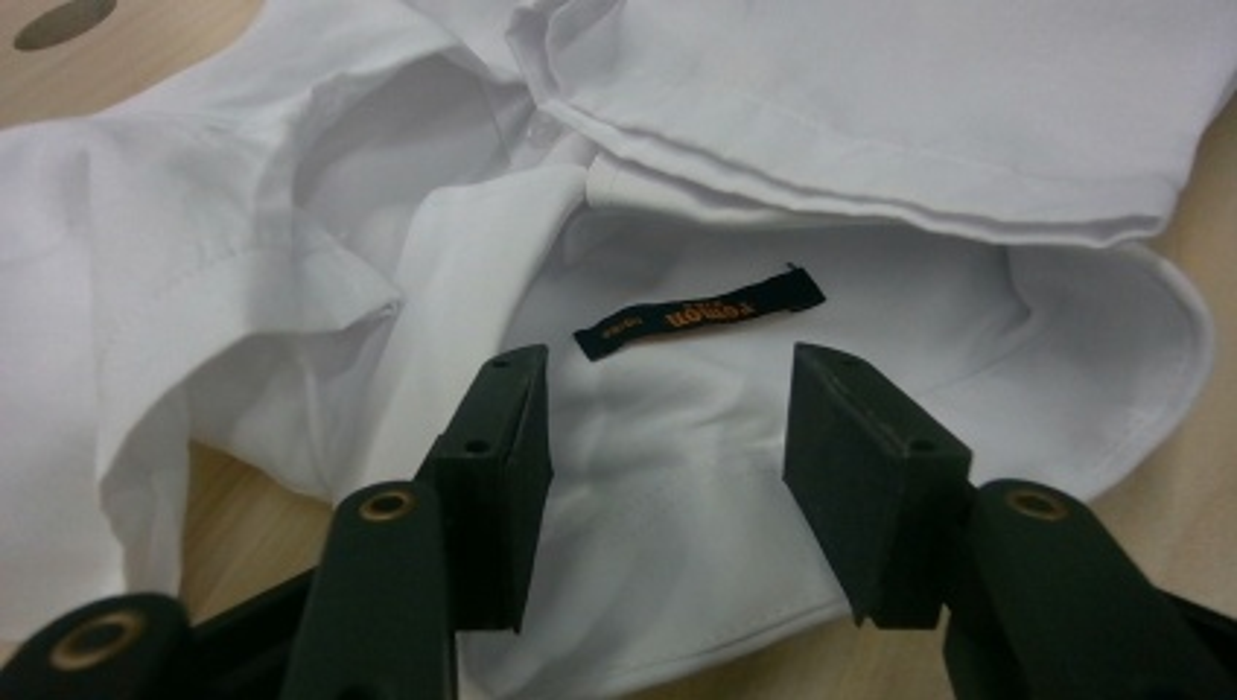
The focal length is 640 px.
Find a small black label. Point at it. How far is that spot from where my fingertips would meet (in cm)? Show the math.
Where the fingertips would meet: at (671, 393), depth ≈ 11.4 cm
Small black label: at (789, 293), depth ≈ 12.1 cm
Ahead = object depth - fingertip depth = 12.1 - 11.4 = 0.7 cm
Right of the fingertips ≈ 2.3 cm
Down from the fingertips ≈ -1.9 cm
Total distance = √(ahead² + right² + down²) = √(0.7² + 2.3² + (-1.9)²) = 3.1 cm
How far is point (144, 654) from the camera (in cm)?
5.0
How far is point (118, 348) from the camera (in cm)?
8.9
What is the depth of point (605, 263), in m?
0.139
